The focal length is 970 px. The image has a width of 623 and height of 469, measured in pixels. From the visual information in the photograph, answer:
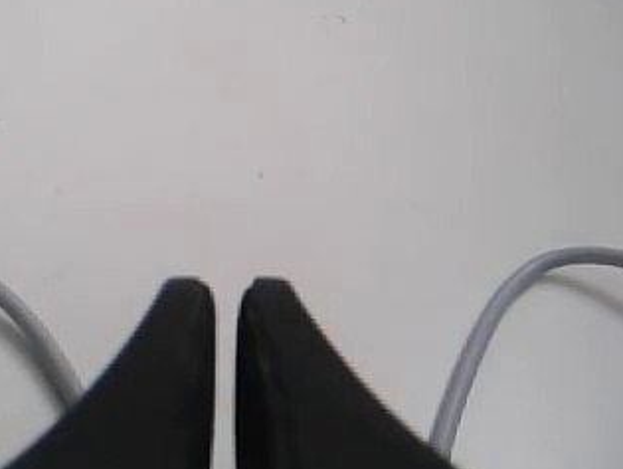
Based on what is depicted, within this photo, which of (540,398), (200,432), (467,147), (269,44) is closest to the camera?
(200,432)

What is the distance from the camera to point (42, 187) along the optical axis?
41.8 centimetres

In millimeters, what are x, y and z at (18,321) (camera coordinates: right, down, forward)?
(-106, 32, 351)

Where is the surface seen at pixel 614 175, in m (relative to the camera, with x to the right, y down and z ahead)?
(0.147, -0.030, 0.498)

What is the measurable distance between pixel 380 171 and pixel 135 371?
382 millimetres

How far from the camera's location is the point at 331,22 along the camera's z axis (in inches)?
22.77

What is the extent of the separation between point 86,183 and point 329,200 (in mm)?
109

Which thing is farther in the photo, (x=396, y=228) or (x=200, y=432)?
(x=396, y=228)

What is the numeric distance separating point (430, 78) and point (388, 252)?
6.17 inches

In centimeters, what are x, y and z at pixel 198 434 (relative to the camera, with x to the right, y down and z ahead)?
(-1.1, 1.9, 9.4)

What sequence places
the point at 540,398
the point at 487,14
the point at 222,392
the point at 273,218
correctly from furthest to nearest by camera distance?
the point at 487,14 → the point at 273,218 → the point at 540,398 → the point at 222,392

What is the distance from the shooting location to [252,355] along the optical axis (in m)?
0.100

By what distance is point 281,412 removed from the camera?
0.087 m

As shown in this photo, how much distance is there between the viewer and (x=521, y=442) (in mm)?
359

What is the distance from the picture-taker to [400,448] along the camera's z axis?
0.269 ft

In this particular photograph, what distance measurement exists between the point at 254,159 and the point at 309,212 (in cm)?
4.4

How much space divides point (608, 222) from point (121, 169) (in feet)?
0.734

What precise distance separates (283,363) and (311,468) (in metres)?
0.019

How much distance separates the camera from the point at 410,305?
0.401m

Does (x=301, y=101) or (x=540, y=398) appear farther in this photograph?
(x=301, y=101)

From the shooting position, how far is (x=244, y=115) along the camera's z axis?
485 millimetres

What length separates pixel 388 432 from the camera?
85 millimetres

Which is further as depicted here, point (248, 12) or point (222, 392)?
point (248, 12)
